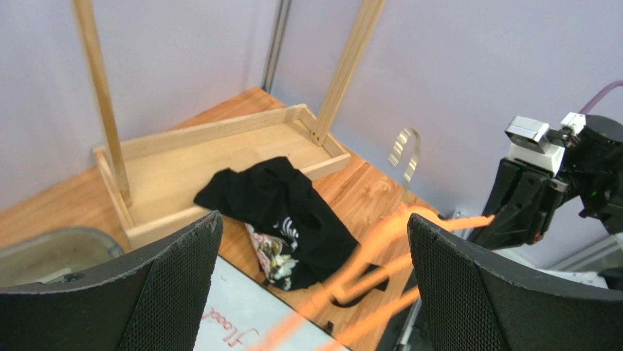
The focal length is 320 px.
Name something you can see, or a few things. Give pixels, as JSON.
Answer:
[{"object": "hanger", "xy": [380, 241]}]

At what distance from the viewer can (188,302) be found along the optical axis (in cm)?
10.9

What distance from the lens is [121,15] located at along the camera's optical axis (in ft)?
1.806

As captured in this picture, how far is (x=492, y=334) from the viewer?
0.252 ft

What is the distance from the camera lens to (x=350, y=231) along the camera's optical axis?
2.572 ft

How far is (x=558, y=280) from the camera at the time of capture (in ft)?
0.240

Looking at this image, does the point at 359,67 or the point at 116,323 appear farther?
the point at 359,67

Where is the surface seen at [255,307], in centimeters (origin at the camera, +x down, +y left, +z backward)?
(22.0, 10.3, -54.0)

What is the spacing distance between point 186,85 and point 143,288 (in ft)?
2.633

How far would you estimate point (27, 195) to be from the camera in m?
0.604

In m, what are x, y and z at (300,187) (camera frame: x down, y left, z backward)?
(0.021, 0.035, -0.708)

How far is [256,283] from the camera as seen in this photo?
604 millimetres

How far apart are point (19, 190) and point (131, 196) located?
183mm

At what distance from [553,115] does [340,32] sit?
54.8 cm

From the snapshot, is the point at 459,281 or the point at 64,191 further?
the point at 64,191

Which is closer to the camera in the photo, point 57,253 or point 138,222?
point 57,253

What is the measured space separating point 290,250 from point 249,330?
0.160 m

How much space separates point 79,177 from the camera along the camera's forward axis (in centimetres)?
66.1
